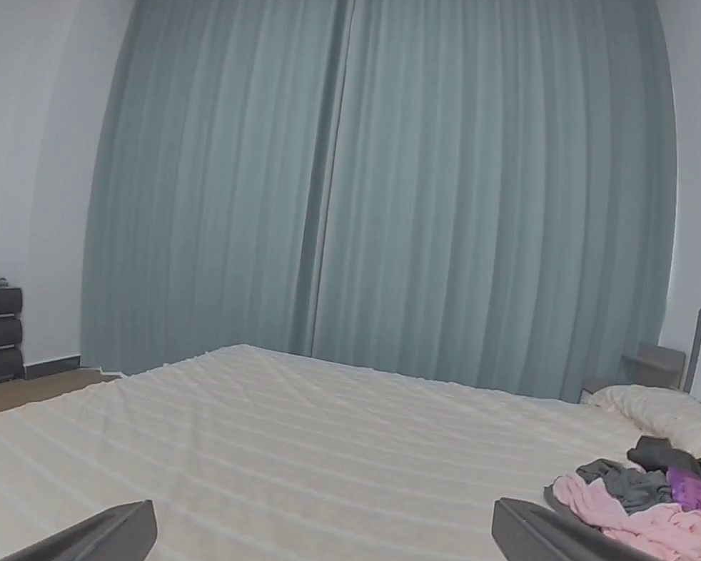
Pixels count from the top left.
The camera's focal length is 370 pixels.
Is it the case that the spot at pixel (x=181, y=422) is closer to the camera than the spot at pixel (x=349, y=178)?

yes

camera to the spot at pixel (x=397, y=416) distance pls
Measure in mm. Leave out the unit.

958

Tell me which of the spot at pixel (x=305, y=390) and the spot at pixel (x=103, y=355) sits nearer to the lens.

spot at pixel (x=305, y=390)

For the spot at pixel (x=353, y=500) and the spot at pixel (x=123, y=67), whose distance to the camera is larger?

spot at pixel (x=123, y=67)

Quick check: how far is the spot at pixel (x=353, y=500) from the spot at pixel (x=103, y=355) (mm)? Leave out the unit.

2147

